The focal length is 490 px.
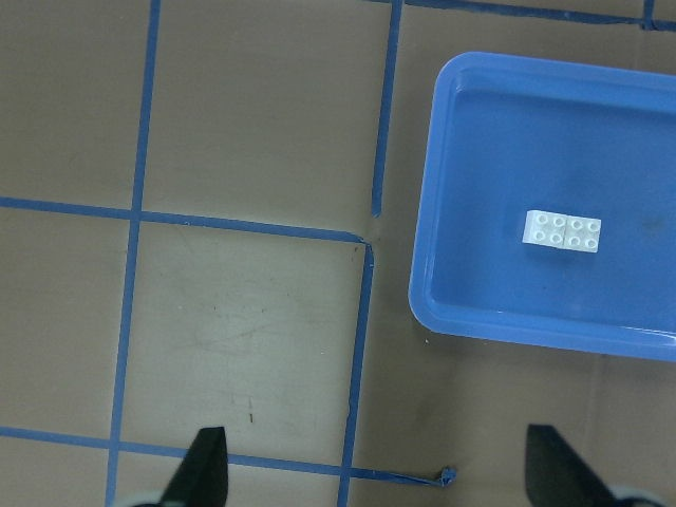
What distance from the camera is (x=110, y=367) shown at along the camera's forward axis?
504 millimetres

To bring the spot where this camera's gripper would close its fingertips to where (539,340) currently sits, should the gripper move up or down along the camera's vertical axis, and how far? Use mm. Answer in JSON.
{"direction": "down", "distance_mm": 25}

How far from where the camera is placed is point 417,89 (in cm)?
48.7

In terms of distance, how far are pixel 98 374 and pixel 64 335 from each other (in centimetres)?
5.3

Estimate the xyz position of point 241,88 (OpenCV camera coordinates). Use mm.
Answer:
(-102, -165, 491)

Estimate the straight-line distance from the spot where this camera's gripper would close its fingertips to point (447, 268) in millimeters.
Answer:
346

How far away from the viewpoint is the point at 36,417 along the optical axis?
0.508 metres

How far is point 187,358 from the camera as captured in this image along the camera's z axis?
1.646ft

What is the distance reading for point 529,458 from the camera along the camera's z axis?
0.143m

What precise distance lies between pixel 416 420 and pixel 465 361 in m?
0.078

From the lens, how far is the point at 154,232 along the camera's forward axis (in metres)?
0.498

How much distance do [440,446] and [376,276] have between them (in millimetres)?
186

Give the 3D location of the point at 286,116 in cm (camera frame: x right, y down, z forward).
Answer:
(-5.6, -13.7, 49.1)

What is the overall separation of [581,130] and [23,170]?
565mm

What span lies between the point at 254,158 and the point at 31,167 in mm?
230

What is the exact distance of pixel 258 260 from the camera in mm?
497

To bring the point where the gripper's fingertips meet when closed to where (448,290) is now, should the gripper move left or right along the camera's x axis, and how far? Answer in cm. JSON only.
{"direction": "right", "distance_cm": 9.5}

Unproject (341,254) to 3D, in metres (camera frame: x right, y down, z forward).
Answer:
(-0.001, 0.001, 0.494)

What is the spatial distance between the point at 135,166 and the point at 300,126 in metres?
0.172

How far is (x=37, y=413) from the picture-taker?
50.7 centimetres

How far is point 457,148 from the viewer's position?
486 millimetres

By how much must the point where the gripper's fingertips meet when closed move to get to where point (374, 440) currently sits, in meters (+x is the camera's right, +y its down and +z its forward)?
(0.021, 0.134, 0.339)
